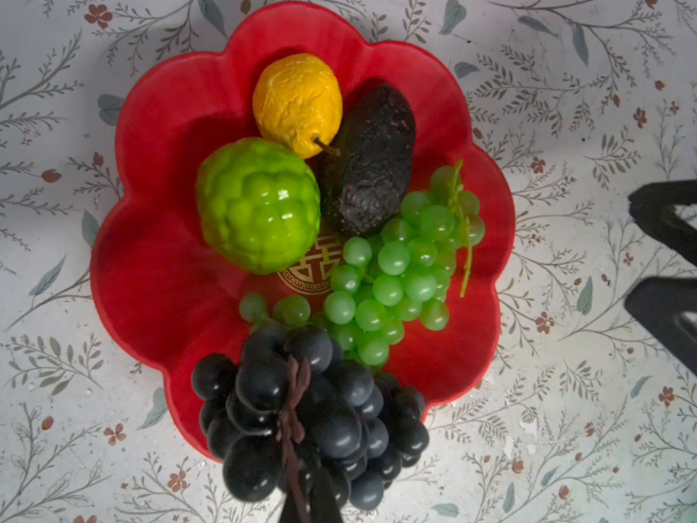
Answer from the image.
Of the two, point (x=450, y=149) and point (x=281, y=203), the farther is point (x=450, y=149).
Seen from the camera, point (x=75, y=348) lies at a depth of 20.0 cm.
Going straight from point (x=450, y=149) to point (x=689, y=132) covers 30.5 cm.
